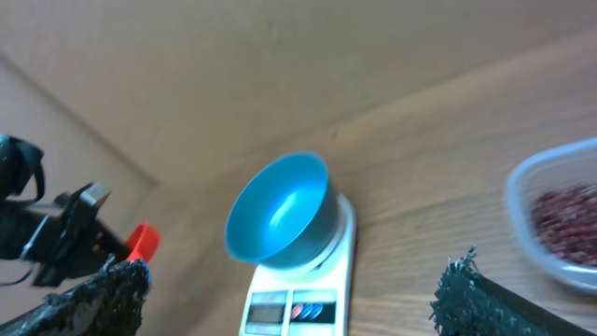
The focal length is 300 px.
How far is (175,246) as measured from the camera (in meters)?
0.70

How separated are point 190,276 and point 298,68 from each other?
1.479 feet

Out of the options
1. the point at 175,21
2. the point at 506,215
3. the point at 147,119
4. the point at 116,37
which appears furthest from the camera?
the point at 147,119

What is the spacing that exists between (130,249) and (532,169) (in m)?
0.47

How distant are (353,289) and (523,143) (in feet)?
0.89

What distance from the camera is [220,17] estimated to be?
21.12 inches

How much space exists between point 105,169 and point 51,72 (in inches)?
12.83

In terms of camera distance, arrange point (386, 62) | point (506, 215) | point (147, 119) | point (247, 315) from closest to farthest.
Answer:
point (506, 215)
point (247, 315)
point (386, 62)
point (147, 119)

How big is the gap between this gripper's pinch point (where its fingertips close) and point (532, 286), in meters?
0.28

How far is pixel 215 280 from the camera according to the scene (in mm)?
535

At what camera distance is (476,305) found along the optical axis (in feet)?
0.26

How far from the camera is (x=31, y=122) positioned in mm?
831

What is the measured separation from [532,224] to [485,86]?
0.29 meters

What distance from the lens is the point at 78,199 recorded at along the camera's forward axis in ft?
1.26

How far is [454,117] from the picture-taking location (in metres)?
0.46

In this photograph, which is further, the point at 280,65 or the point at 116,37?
the point at 116,37

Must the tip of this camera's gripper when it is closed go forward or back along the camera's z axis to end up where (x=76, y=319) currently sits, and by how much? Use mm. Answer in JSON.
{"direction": "back", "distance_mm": 30}

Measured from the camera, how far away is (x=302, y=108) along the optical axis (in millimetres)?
651

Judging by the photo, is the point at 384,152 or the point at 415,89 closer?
the point at 384,152

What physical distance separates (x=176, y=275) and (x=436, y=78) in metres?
0.62

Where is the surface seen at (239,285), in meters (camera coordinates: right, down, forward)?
(-0.092, 0.192, 0.490)

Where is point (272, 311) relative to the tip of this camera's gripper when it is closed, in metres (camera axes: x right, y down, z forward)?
(-0.030, 0.153, 0.296)

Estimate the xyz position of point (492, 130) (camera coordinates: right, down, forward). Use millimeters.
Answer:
(262, -48, 401)

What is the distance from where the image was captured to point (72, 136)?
90.0cm

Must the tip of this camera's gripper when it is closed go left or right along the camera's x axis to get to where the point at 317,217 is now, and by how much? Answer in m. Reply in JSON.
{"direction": "right", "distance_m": 0.024}

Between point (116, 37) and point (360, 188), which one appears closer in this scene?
point (360, 188)

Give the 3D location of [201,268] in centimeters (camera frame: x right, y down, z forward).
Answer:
(-18.3, 19.7, 58.3)
